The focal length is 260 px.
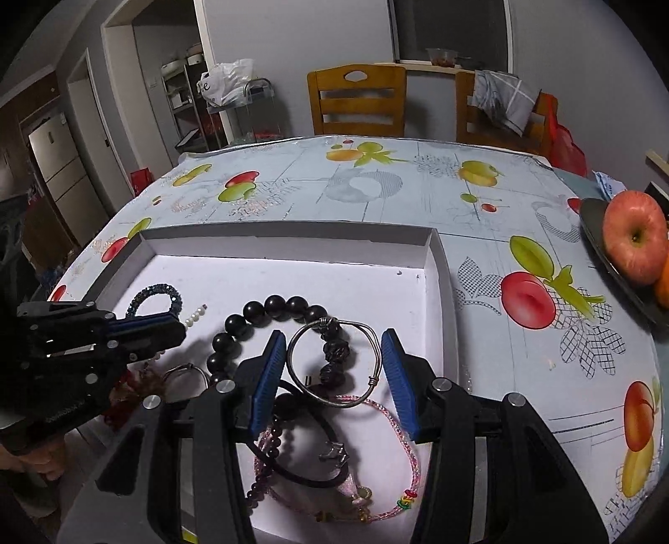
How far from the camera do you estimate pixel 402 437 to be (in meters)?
0.104

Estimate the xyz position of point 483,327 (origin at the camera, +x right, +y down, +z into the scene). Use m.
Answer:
(0.098, 0.034, 0.143)

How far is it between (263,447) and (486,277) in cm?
18.5

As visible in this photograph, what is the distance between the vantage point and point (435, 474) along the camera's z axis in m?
0.044

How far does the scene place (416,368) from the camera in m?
0.089

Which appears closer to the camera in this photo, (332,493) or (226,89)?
(332,493)

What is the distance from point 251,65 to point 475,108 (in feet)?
3.021

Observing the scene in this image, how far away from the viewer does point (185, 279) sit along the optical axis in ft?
0.676

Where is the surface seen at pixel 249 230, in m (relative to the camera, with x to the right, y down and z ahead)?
(-0.064, -0.034, 0.192)

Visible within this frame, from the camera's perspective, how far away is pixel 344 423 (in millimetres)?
115

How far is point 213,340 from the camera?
14.6 cm

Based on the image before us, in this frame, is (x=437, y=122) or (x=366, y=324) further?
(x=437, y=122)

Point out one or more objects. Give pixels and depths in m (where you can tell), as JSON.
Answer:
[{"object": "silver wire bangle", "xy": [334, 362]}, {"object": "white tray", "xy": [292, 240], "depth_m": 0.188}, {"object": "black bead bracelet", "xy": [267, 309]}, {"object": "pink cord bracelet", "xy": [393, 439]}, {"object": "apple", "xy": [633, 236]}]

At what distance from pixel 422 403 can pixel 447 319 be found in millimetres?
56

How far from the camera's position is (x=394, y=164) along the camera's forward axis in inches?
12.54

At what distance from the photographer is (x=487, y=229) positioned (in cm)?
20.8

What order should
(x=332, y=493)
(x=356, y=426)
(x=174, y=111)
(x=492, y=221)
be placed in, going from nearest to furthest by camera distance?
(x=332, y=493)
(x=356, y=426)
(x=492, y=221)
(x=174, y=111)

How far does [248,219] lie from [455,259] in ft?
0.686
